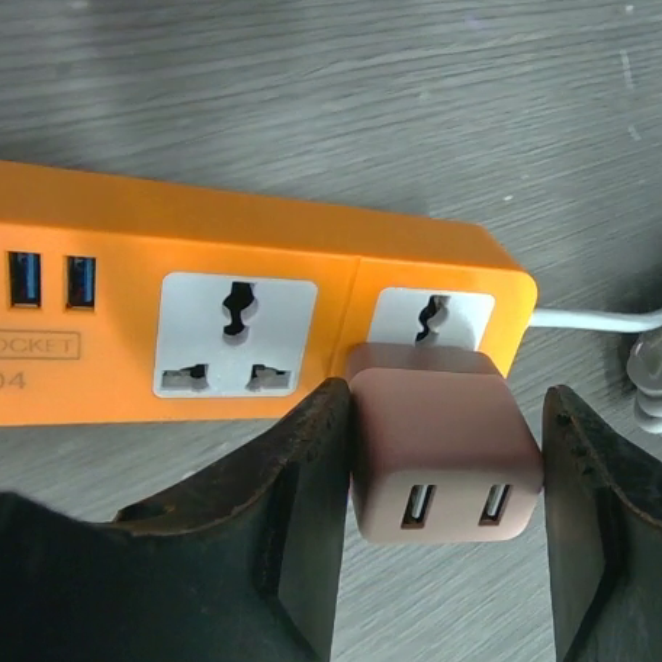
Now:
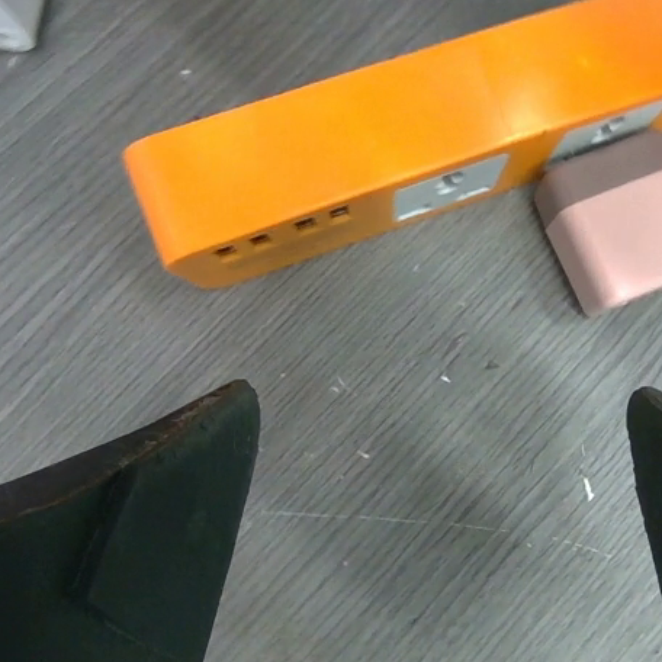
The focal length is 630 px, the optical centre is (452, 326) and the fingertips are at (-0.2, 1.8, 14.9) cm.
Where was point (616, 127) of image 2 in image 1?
[439, 328]
